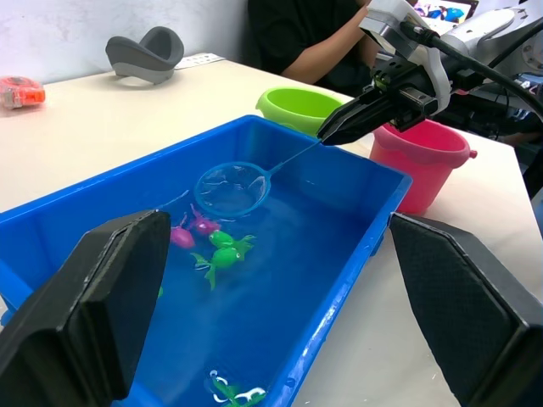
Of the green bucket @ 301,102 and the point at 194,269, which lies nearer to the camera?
That would be the point at 194,269.
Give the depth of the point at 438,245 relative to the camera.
It's roughly 7.6 centimeters from the lens.
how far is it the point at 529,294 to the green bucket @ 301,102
It comes to 44.5 centimeters.
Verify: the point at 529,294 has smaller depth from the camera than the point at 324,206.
Yes
